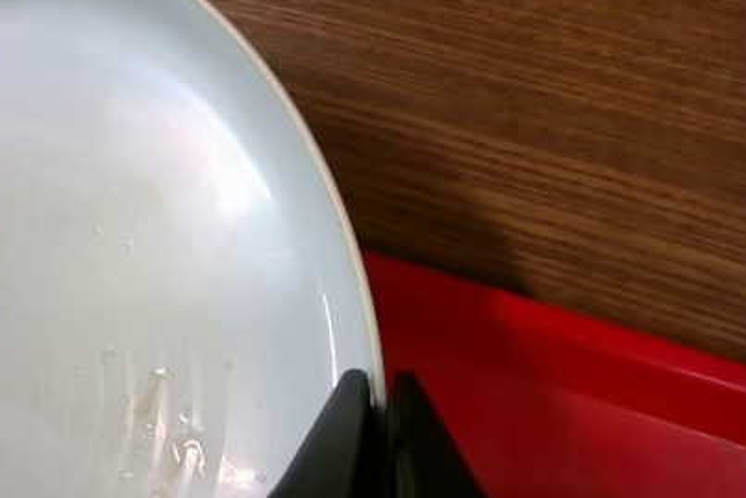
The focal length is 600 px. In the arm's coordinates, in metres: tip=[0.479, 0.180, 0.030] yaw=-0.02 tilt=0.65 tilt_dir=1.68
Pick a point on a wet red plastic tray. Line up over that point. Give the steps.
Wet red plastic tray: pixel (609, 421)
Where the gripper would land: (396, 373)
Offset right in the picture ~ 0.044 m
Offset up in the picture ~ -0.008 m
Picture right, in the arm's axes = (cos(yaw), sin(yaw)) = (cos(-0.02), sin(-0.02)) = (1.000, -0.020)
Picture up, in the arm's axes = (-sin(yaw), cos(yaw)) = (0.020, 1.000)
Move = offset right * picture right + offset up * picture up = 0.044 * (1.000, -0.020) + (-0.008) * (0.020, 1.000) = (0.044, -0.009) m
Target = tip + move = (0.479, 0.180) + (0.044, -0.009) = (0.523, 0.171) m
Length of the move = sqrt(0.044**2 + (-0.009)**2) = 0.045 m
Lined up before the move (within 0.02 m)? 0.045 >= 0.02, so no
